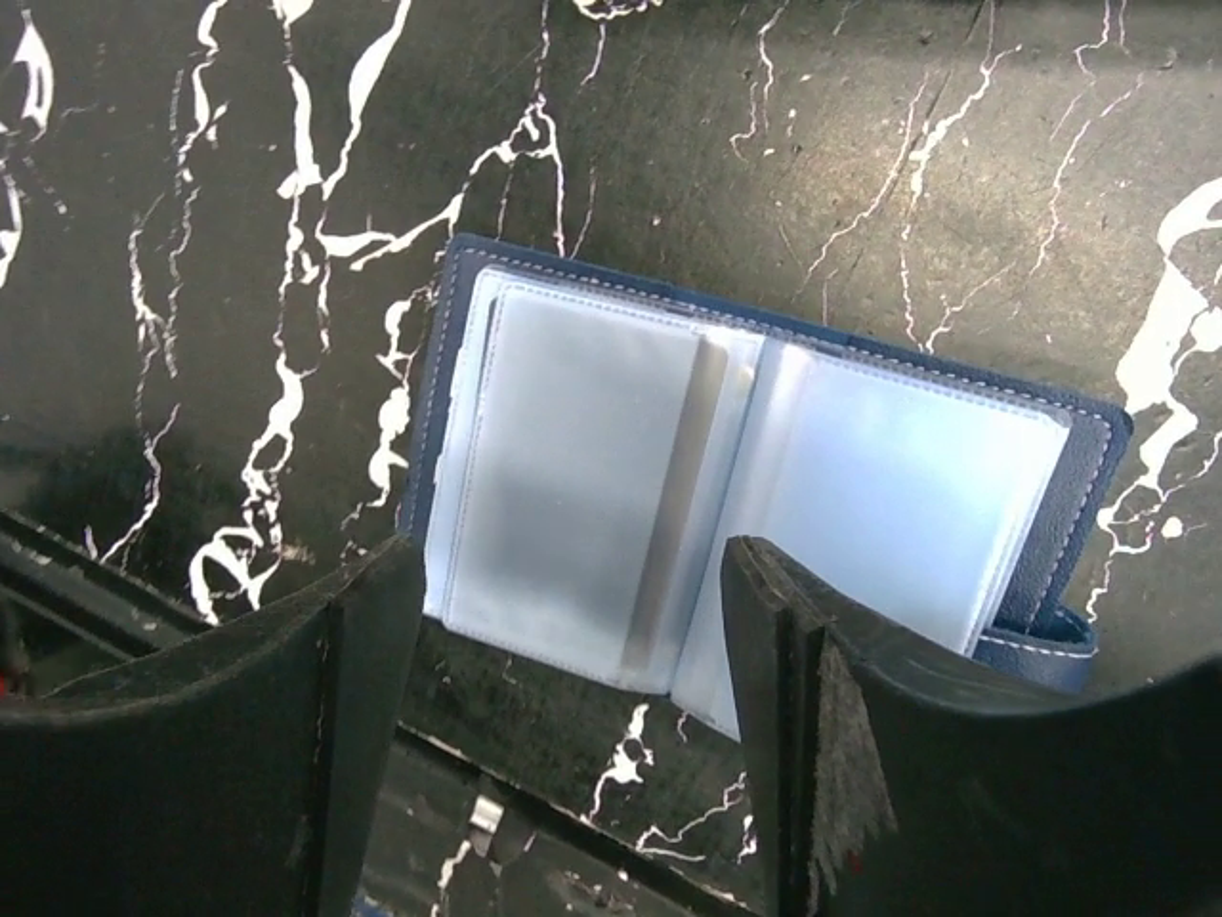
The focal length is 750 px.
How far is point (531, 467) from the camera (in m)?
0.19
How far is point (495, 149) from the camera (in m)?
0.18
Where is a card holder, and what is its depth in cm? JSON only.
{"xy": [617, 425], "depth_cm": 17.9}
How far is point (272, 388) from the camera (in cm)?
21.3
